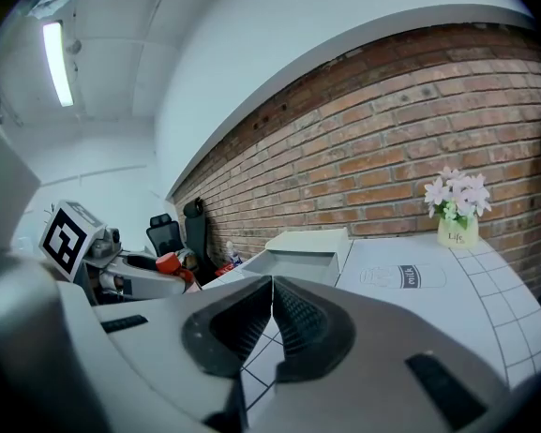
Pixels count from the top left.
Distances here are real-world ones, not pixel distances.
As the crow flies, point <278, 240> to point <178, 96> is 166.8 cm.
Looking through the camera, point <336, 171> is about 49.3 cm away.
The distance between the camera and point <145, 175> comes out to 211.9 cm.
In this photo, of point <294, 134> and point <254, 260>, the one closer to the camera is point <254, 260>.
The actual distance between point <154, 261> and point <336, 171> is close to 58.5 cm.
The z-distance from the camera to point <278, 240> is 50.4 cm.
